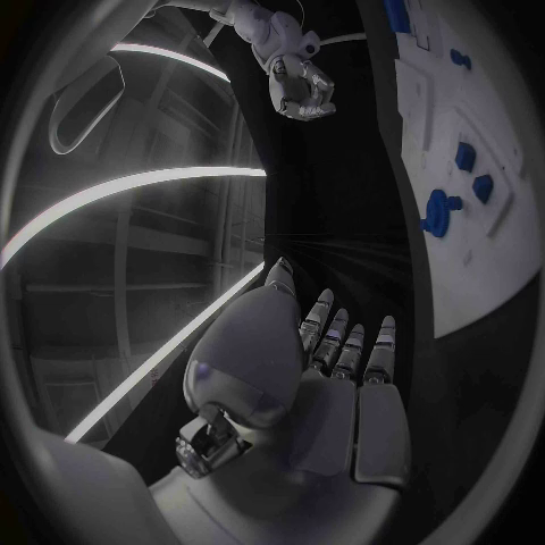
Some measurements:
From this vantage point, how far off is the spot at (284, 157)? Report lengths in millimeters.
1325mm
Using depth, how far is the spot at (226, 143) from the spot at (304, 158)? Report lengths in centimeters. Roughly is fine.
200cm
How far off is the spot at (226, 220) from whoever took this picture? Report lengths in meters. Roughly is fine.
2.53m
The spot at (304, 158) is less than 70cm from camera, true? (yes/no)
no
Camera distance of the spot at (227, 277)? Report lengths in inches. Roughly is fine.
103in
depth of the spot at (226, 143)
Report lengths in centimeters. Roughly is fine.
241cm
